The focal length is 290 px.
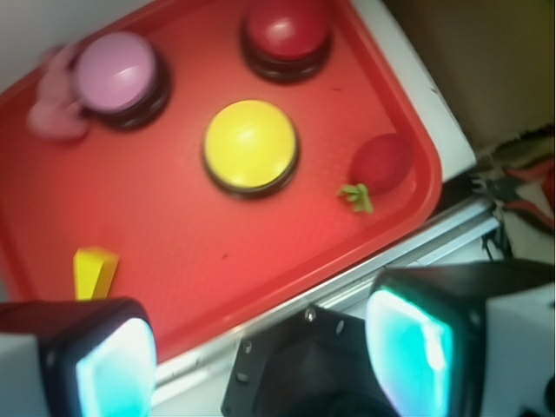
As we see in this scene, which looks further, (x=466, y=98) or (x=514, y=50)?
(x=466, y=98)

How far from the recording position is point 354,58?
0.267 metres

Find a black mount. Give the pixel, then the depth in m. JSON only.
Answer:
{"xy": [304, 373], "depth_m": 0.196}

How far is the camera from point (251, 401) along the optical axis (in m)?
0.235

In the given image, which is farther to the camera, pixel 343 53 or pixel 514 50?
pixel 343 53

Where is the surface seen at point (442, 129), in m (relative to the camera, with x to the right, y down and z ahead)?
(0.172, -0.081, 0.267)

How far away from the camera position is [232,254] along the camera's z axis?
261mm

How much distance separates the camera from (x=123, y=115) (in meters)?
0.253

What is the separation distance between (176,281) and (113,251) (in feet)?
0.218

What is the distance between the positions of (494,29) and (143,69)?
28.8cm

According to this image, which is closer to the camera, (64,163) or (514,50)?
(514,50)

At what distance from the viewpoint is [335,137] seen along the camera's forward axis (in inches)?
10.43

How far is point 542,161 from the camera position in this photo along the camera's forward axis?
0.778ft

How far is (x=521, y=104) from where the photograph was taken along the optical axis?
0.212m

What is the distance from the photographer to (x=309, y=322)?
24.3 centimetres

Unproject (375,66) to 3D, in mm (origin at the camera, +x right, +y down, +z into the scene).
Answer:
(101, -133, 252)

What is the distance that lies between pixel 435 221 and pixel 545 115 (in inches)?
4.76

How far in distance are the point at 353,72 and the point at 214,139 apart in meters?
0.149
